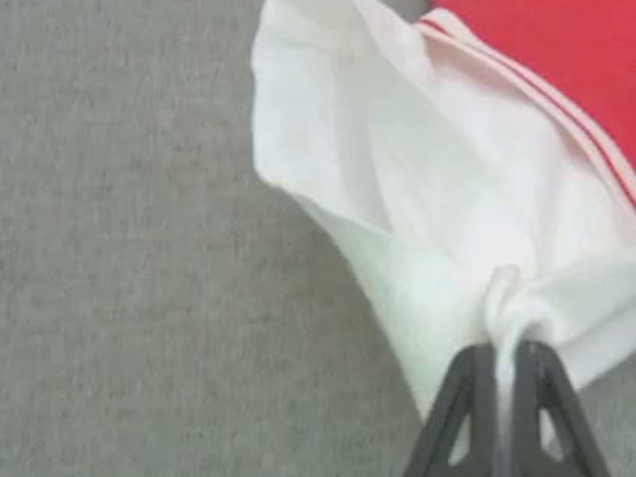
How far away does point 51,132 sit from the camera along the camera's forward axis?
8.78 inches

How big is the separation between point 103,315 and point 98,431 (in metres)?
0.029

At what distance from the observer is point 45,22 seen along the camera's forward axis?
9.78 inches

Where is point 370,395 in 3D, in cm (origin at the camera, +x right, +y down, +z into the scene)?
(1.2, 3.6, 17.3)

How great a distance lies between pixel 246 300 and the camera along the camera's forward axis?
0.189 meters

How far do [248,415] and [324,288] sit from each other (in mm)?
36

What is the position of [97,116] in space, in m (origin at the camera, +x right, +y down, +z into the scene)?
(-0.059, -0.033, 0.225)

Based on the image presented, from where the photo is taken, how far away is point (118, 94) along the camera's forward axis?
0.752ft

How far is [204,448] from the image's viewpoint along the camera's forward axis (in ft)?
0.559

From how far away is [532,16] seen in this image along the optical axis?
0.240 metres

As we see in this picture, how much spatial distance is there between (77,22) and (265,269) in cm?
10.6

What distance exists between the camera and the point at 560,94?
216 mm

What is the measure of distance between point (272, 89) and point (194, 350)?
63 millimetres

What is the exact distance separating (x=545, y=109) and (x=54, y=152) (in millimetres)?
132

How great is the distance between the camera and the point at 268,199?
20.4 cm

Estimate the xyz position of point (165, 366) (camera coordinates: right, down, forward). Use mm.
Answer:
(-34, 30, 182)

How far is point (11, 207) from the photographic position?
21.0 cm
